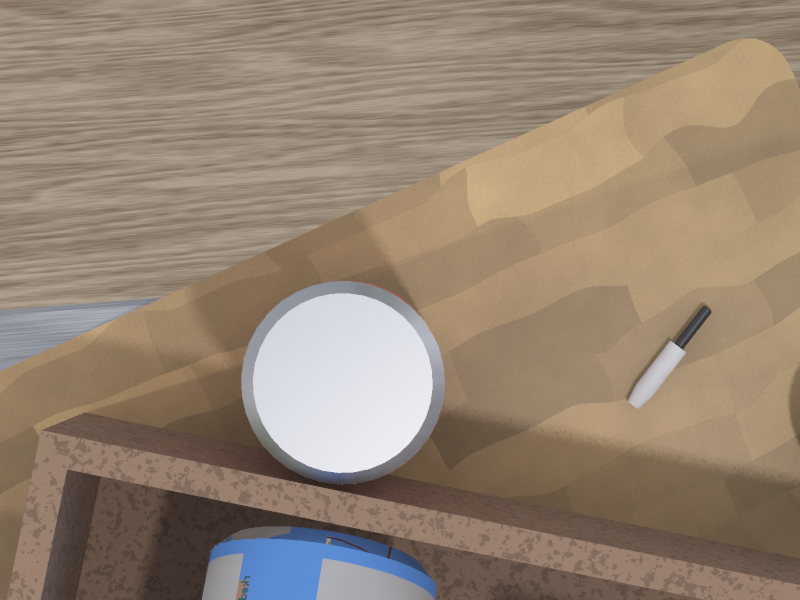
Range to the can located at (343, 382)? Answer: 86.4 cm
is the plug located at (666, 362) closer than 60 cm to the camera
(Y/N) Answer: N
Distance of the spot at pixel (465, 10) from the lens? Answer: 166.0 cm
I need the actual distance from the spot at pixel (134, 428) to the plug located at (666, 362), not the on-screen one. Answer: 19.5 cm
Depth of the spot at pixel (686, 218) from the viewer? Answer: 98.6 cm
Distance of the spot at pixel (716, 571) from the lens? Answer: 86.7 cm
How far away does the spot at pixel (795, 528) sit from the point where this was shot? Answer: 98.7 cm
